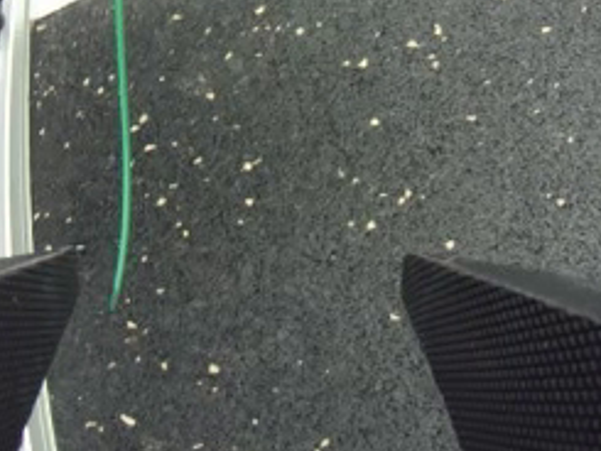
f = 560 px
distance pixel column 312, row 300 to pixel column 445, row 427 (millimetres): 95
range to pixel column 349, row 295 (millimetres): 285
distance camera to pixel column 376, row 197 (millimetres): 297
pixel column 195, row 104 / pixel column 349, row 295 distance (millimetres): 157
farthest of pixel column 312, row 300 and pixel column 516, row 393: pixel column 312, row 300
pixel column 445, row 427 depth value (millimetres): 254
depth to pixel column 195, row 104 (millimetres): 344
viewer distance to pixel column 133, row 104 (millimetres): 357
